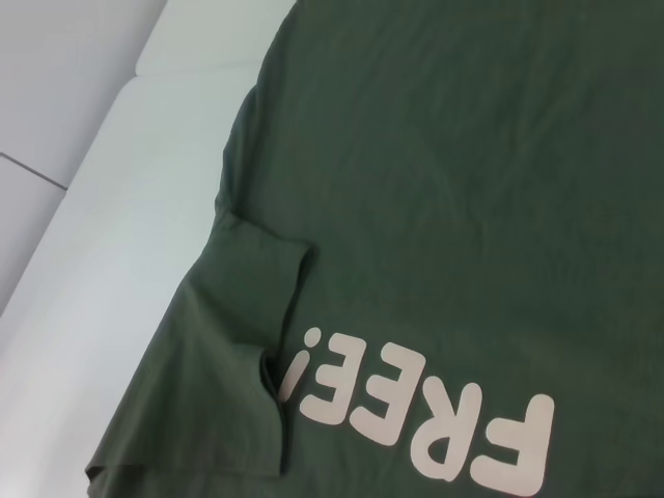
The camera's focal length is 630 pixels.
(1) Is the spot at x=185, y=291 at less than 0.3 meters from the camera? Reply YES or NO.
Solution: NO
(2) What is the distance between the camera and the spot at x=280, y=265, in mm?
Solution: 443 millimeters
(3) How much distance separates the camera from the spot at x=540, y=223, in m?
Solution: 0.334 meters
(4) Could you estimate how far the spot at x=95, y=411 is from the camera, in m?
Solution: 0.530 meters
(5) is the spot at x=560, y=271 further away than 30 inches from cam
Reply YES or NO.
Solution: NO
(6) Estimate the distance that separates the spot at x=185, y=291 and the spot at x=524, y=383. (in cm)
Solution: 27.0 centimeters
